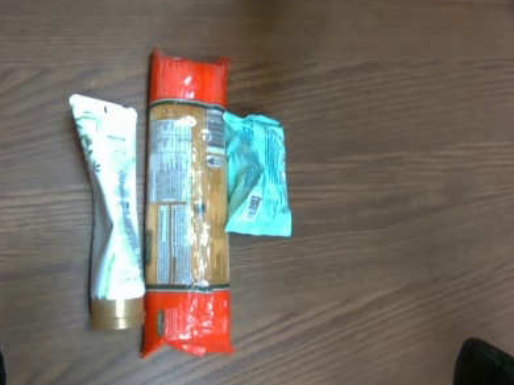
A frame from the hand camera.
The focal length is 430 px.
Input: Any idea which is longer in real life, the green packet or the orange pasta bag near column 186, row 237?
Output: orange pasta bag
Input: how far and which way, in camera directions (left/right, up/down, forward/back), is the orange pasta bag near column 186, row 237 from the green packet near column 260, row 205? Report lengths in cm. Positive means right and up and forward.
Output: (-7.3, -3.2, -3.3)
